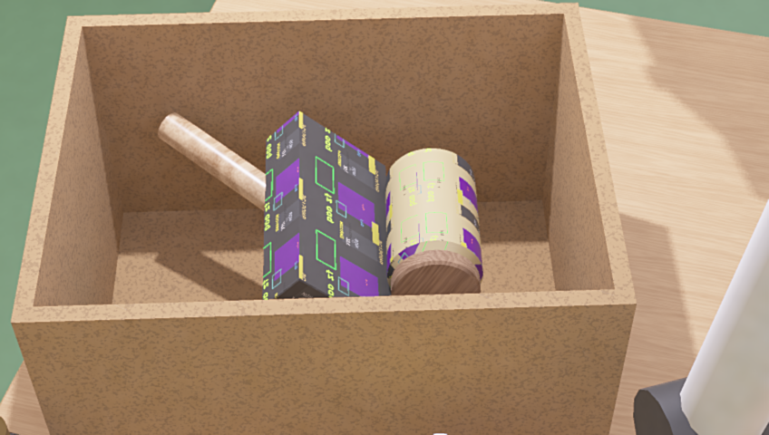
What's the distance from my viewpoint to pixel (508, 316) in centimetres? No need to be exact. about 88 cm
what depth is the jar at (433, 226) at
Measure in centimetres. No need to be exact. about 100 cm
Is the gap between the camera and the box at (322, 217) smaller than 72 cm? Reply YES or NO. NO
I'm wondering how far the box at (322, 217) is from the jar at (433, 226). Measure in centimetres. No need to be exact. about 8 cm
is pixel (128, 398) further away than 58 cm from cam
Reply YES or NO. YES
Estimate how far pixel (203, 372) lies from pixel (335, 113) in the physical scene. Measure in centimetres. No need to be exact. about 30 cm
